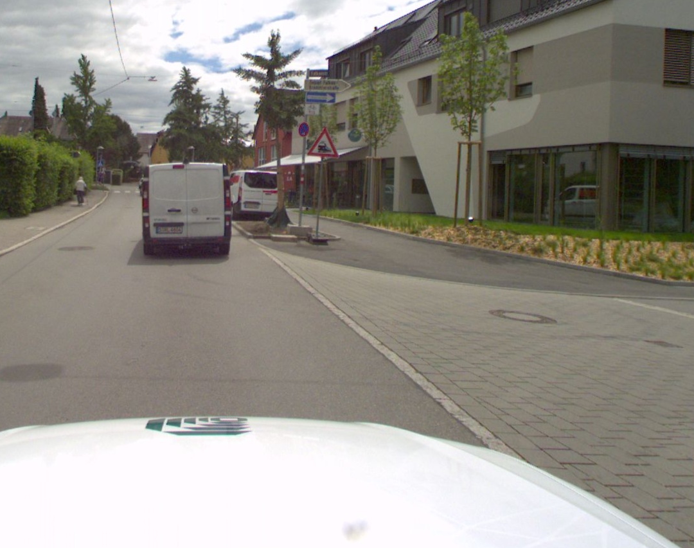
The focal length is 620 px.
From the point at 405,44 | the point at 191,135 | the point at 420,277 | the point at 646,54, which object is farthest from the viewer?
the point at 191,135

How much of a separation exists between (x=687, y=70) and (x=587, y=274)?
34.5ft

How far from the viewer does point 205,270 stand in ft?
35.6

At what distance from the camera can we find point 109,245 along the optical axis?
14.1m

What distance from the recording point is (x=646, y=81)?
20719 millimetres

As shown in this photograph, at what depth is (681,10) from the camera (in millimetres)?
20893

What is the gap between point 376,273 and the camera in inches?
475

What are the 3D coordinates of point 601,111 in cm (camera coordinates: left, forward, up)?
(-729, 2068, 492)

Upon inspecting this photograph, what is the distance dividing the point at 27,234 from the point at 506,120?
1739 centimetres

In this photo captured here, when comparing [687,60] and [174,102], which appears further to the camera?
[174,102]

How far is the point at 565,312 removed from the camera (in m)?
9.82

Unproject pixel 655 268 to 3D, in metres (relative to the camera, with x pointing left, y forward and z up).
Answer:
(-6.21, 15.46, 0.27)

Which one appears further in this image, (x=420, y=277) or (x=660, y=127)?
(x=660, y=127)

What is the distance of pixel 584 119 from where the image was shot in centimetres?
2130

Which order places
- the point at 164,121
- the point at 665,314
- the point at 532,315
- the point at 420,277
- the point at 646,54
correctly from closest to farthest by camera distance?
the point at 532,315
the point at 665,314
the point at 420,277
the point at 646,54
the point at 164,121

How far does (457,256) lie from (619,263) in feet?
10.8

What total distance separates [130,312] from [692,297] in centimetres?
1021

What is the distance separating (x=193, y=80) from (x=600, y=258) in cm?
5365

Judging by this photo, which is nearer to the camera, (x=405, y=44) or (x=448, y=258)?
(x=448, y=258)

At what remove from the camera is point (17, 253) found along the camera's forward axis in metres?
12.2

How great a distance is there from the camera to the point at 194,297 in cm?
824

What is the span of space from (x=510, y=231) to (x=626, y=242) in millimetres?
2521

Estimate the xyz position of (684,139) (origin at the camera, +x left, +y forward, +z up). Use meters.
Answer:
(-9.68, 21.50, 4.17)
